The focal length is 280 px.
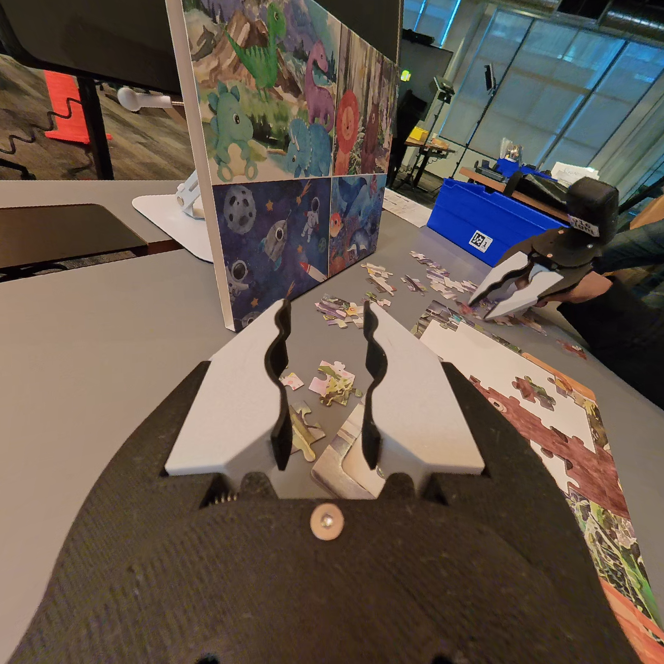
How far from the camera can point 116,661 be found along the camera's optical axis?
3.6 cm

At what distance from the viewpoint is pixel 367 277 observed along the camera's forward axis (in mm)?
380

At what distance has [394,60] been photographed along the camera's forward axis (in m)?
0.397

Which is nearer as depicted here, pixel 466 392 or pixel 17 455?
pixel 466 392

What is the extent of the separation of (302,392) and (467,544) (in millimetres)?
171

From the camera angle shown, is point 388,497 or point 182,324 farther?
point 182,324

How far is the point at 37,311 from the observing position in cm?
19.4

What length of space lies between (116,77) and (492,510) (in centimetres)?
23.6

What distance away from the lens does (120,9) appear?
138 mm

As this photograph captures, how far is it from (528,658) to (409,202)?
34.48 inches

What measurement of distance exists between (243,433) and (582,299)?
0.500 metres

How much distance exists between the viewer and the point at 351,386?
0.231 m

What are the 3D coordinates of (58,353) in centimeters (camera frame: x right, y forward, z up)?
(-17.4, 17.7, -1.4)

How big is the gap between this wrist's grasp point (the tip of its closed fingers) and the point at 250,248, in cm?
10.5

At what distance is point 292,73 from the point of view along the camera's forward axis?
0.659 feet

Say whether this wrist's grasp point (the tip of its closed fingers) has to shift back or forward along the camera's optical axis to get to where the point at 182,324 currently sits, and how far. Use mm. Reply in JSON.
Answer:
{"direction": "forward", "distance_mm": 72}

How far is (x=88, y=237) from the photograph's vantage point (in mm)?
268

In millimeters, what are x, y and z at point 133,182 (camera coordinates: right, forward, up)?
(-272, 382, 206)

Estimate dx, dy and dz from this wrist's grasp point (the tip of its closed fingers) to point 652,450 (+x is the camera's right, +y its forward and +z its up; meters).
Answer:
(0.332, 0.136, -0.137)

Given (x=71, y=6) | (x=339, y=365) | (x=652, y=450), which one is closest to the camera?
(x=71, y=6)

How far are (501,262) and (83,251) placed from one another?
49.3 cm

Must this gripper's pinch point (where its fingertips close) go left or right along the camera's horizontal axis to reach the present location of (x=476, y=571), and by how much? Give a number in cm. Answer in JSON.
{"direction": "right", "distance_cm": 2.3}

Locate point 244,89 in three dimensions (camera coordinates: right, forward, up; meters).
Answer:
(-0.054, 0.173, 0.151)

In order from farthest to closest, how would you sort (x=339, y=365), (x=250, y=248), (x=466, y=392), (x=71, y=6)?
(x=339, y=365) > (x=250, y=248) > (x=71, y=6) > (x=466, y=392)

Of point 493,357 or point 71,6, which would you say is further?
point 493,357

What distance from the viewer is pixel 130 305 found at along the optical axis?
0.223 meters

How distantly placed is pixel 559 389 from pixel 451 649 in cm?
37.3
